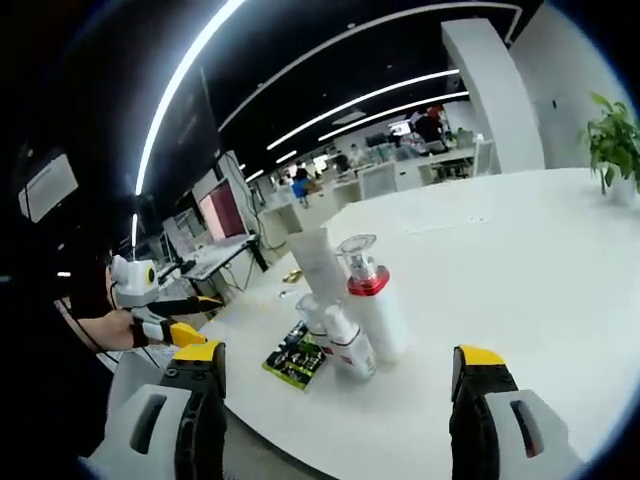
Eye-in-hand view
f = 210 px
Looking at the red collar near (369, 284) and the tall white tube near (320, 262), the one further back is the tall white tube.
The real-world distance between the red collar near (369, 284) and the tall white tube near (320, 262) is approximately 6 centimeters.
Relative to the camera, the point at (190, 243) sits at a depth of 418 centimeters.
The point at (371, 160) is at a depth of 467 centimeters.
